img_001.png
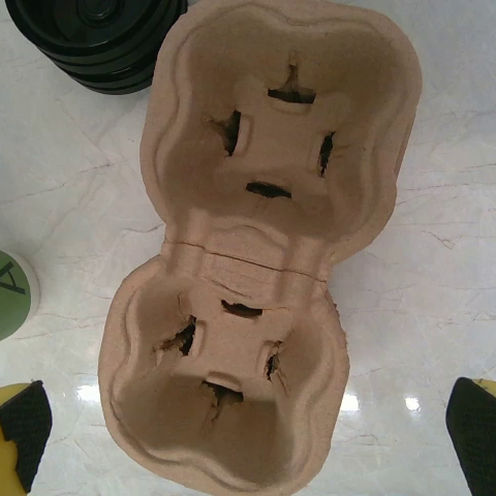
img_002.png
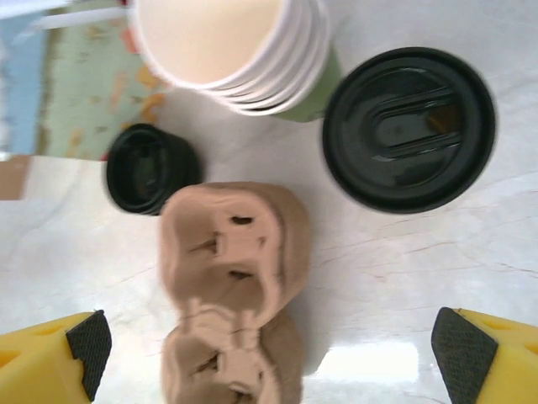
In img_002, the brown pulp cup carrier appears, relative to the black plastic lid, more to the left.
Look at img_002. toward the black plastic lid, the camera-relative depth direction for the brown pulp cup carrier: closer
